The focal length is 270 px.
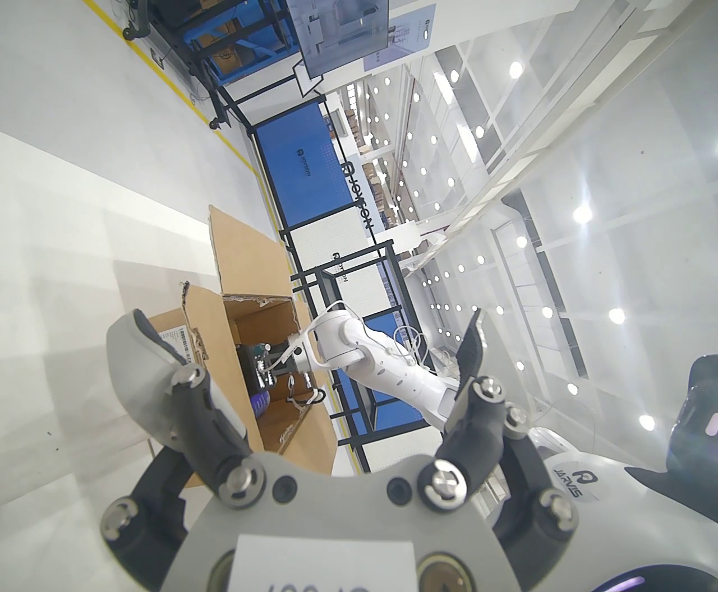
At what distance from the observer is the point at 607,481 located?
36.6 cm

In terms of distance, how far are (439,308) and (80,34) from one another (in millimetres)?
6447

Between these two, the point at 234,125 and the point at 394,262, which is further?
the point at 234,125

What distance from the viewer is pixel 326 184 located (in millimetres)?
3403

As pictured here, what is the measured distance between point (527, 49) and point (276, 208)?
3.947 m

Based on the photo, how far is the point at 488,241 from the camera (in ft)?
17.483

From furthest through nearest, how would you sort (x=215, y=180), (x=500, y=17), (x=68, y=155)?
(x=500, y=17) → (x=215, y=180) → (x=68, y=155)

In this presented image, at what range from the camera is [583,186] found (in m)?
3.669

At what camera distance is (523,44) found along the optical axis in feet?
10.612

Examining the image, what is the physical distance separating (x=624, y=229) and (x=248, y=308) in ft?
16.128

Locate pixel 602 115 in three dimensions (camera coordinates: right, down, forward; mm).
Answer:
(3412, -2443, 3185)

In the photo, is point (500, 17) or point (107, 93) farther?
point (500, 17)

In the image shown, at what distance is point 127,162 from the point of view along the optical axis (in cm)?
132.6

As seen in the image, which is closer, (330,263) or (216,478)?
(216,478)

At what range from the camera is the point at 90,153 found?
1.116 m

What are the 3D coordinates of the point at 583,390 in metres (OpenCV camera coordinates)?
(4.127, 1.537, 4.382)

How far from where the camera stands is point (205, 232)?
0.648 m

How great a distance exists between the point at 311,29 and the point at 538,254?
4.672 meters

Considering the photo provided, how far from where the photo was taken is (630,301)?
3444 millimetres

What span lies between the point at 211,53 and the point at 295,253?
207.5 cm

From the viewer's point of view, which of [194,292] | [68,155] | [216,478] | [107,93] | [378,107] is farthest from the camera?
[378,107]

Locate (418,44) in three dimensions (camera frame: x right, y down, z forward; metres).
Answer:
(0.874, -2.992, 2.945)

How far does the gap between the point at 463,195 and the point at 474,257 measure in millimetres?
1397
